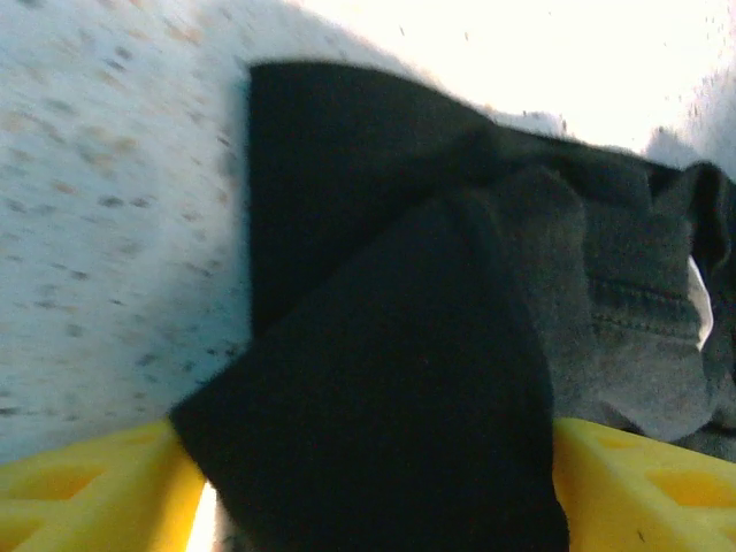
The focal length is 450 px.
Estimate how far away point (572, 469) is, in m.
0.079
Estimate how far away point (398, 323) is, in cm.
8.6
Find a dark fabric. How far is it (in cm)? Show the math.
Pixel: (382, 422)
Opposite edges: (206, 475), (544, 360)
Size in the image = √((544 − 206)² + (475 − 360)²) = 357 px
Actual size ≈ 6.7 cm
Distance = focal length × actual size ÷ size in the image = 450 × 6.7 ÷ 357 = 8.4 cm
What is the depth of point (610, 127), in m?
0.161
